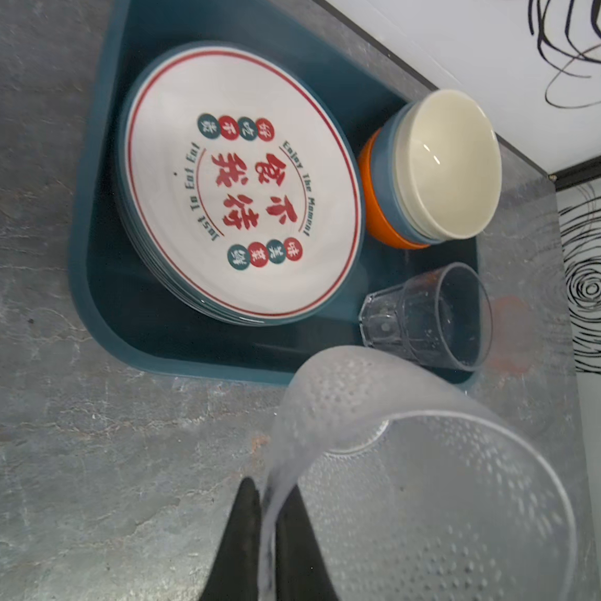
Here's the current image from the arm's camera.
Should a centred tool travel away from or towards the right side of the frame to grab the frosted tumbler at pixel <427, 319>?
A: towards
B: away from
Answer: A: towards
Could the gripper sweep through the whole right half of the photo and hit the part of the dark teal plastic bin at pixel <173, 9>?
A: yes
B: no
Answer: B: no
With the camera turning rightward, would whatever is at the centre of the current view leave the shot later or earlier than the dark teal plastic bin at pixel <173, 9>?
A: earlier
B: later
Answer: B: later
